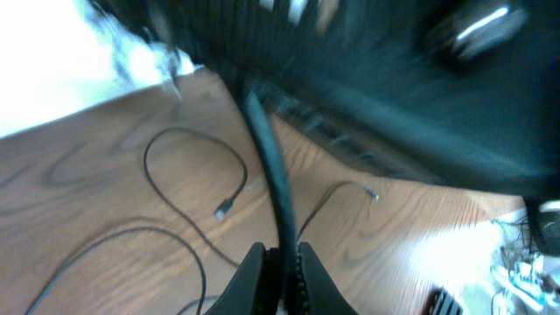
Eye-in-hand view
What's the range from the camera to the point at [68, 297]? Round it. 38 centimetres from the camera.
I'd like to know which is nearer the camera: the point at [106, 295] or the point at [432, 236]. The nearer one is the point at [106, 295].
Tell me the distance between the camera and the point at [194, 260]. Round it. The point at [194, 260] sits about 47 centimetres away.
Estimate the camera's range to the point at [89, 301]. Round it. 39 centimetres.
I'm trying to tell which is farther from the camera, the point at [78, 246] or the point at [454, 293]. The point at [454, 293], by depth.
